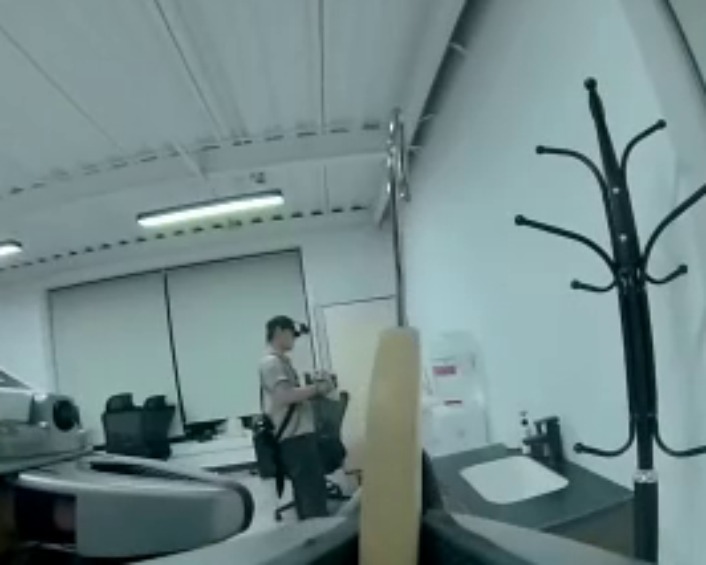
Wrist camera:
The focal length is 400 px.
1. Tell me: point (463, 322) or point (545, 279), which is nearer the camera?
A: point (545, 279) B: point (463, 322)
A
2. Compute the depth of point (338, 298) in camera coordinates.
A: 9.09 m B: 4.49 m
B
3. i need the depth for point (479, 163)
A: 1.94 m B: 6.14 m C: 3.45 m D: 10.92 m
A
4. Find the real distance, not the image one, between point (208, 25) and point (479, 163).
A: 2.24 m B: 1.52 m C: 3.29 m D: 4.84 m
B
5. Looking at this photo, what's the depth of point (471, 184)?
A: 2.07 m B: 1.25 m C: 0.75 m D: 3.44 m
A
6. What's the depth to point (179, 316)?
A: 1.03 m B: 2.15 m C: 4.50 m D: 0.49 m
C
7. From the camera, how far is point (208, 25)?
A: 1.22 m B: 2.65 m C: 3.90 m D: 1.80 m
D
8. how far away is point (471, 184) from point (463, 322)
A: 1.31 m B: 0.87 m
B
